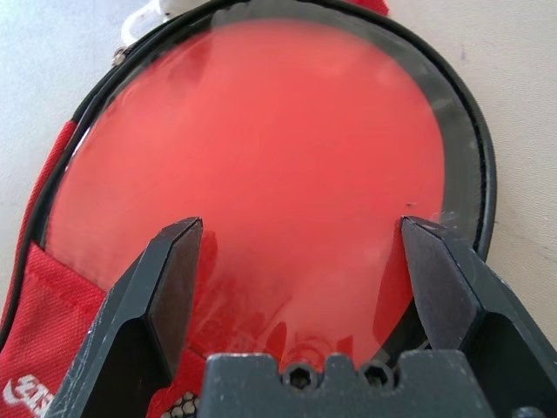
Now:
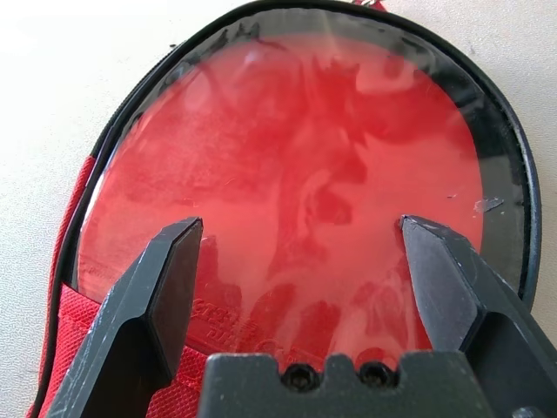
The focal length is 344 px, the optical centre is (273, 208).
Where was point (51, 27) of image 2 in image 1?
out of view
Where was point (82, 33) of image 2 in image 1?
out of view
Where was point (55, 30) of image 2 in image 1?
out of view
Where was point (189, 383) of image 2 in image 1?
hidden
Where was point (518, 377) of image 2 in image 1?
on the gripper
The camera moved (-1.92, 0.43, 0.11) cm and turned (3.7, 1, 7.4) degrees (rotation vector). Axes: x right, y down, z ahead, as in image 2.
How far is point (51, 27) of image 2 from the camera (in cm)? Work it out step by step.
In image 1: out of view, so can't triangulate
Depth ≈ 22.6 cm
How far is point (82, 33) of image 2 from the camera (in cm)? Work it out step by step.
In image 1: out of view, so can't triangulate
Depth ≈ 21.9 cm
